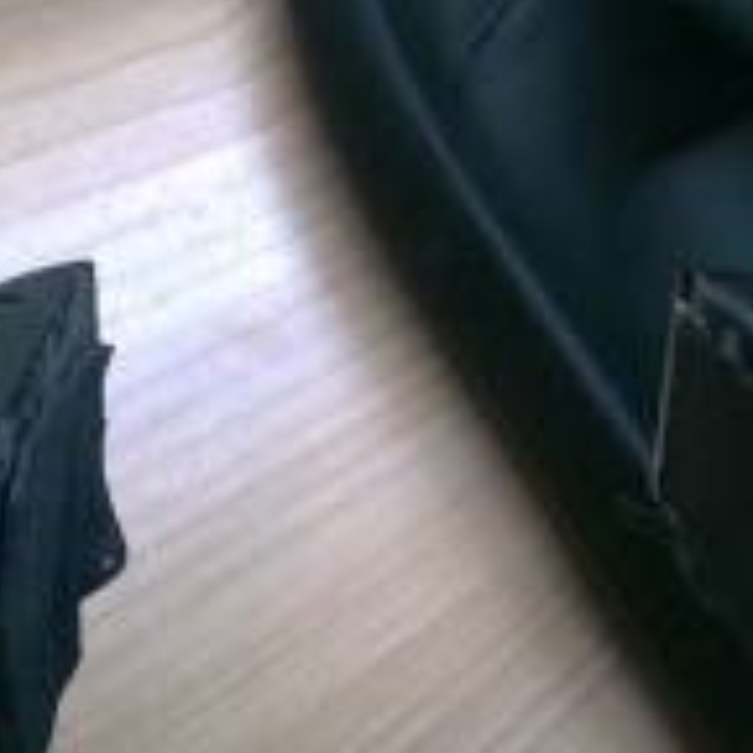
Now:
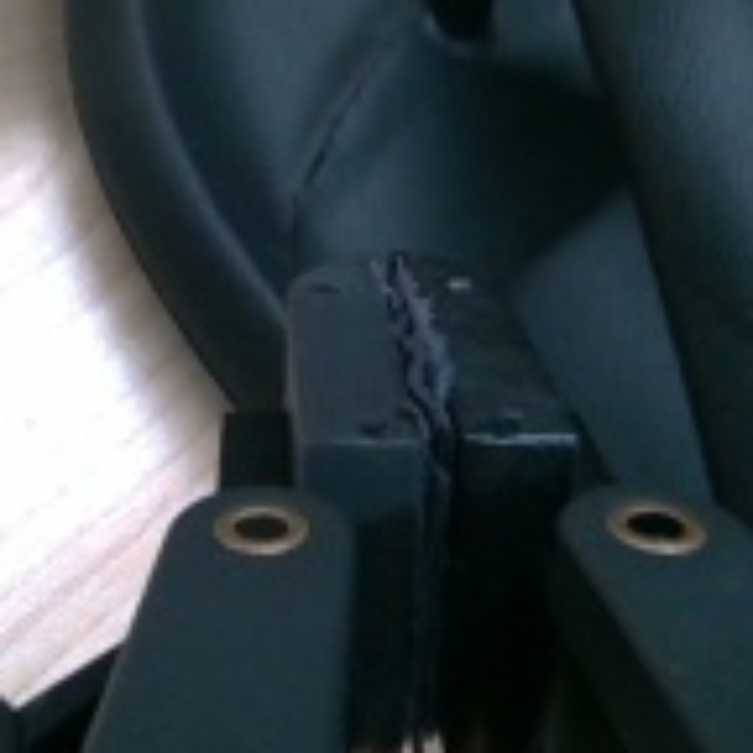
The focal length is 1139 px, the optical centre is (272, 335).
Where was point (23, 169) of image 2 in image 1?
[223, 3]
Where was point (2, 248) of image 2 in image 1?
[197, 63]
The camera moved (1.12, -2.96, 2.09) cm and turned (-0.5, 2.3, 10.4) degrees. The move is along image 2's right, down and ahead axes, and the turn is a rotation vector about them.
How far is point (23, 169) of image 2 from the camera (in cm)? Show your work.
Match in image 1: (223, 3)
Lens distortion: small
Without the rotation = (223, 3) rotated by (0.5, -2.3, -10.4) degrees = (117, 10)
Parallax in y = 10 - 169 = -159 px
Pixels from centre = 10 - 335 = -325 px
Depth = (focal length · move down - pixels from centre · move ahead) / parallax = (1139 · (-2.96) - (-325) · 2.09) / (-159) = (-3371.44 - (-679.25)) / (-159) = -2692.19 / (-159) = 16.9 cm
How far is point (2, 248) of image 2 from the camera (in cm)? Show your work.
Match in image 1: (197, 63)
Lens distortion: small
Without the rotation = (197, 63) rotated by (0.5, -2.3, -10.4) degrees = (102, 74)
Parallax in y = 74 - 248 = -174 px
Pixels from centre = 74 - 335 = -261 px
Depth = (focal length · move down - pixels from centre · move ahead) / parallax = (1139 · (-2.96) - (-261) · 2.09) / (-174) = (-3371.44 - (-545.49)) / (-174) = -2825.95 / (-174) = 16.2 cm
